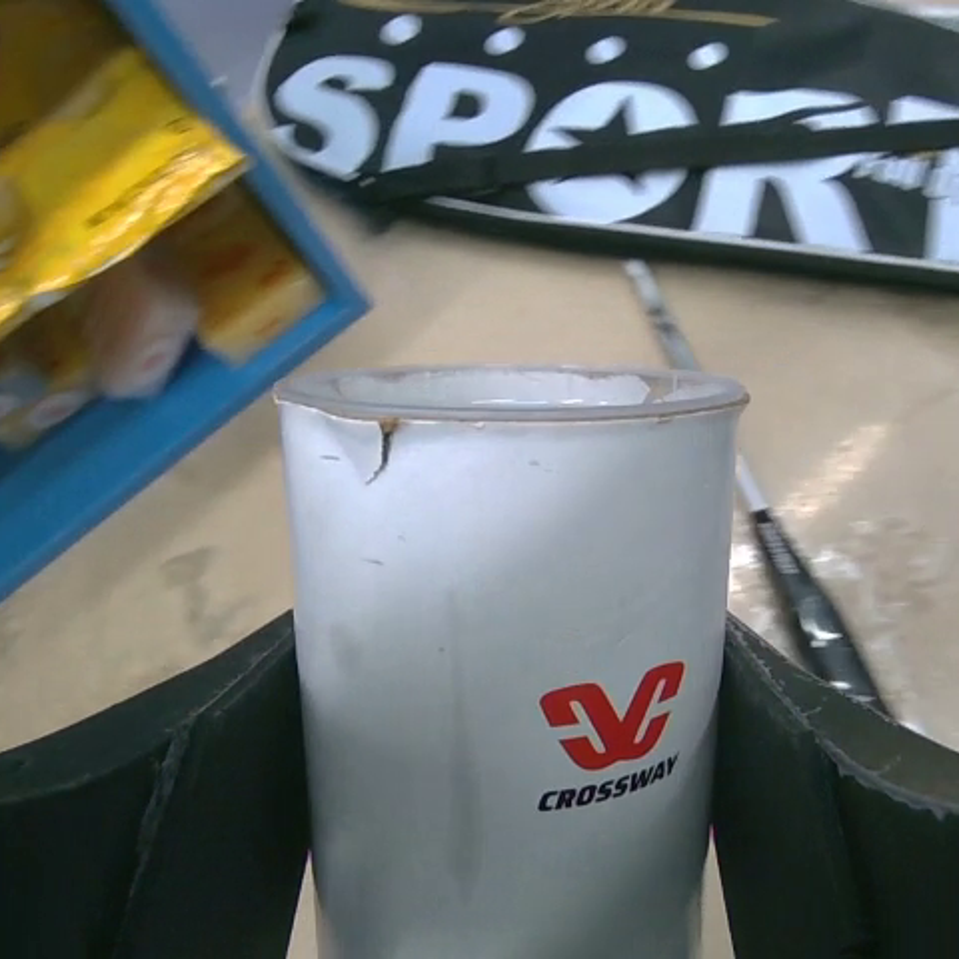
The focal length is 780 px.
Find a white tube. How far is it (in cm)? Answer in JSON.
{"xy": [512, 534], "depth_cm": 8.5}
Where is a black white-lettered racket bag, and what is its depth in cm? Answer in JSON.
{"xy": [850, 138], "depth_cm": 40.7}
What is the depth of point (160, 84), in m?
0.320
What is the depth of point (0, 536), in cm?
43.7
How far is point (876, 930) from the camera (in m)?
0.063
